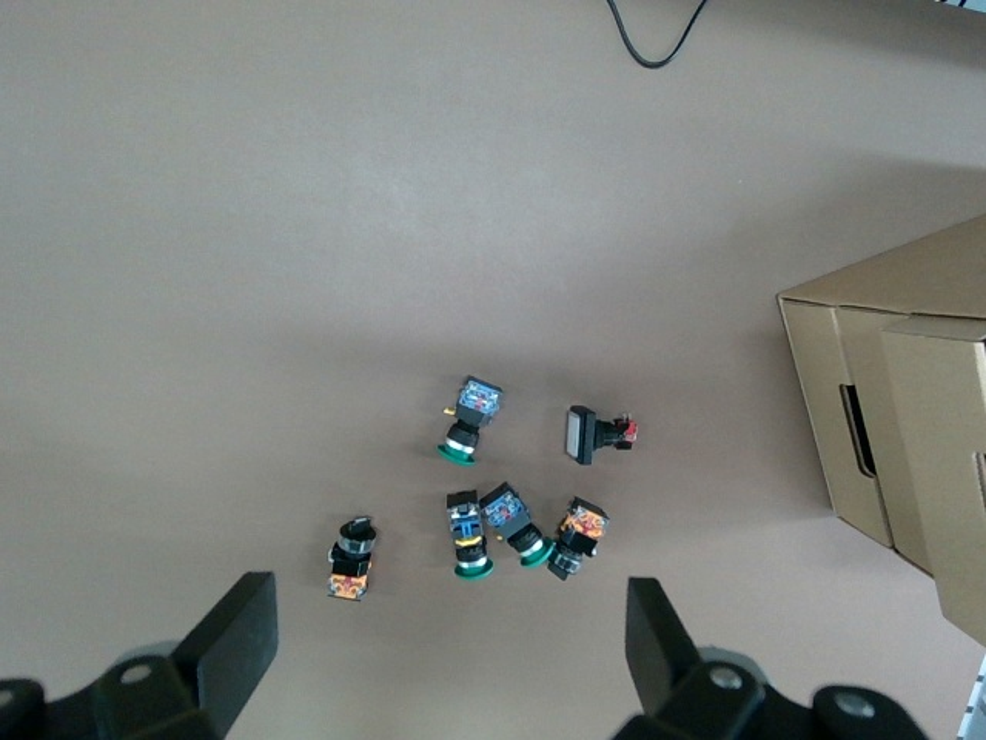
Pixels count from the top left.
> The push-buttons @ (493, 492): nearer than 200 millimeters to the end effector's fingertips?
no
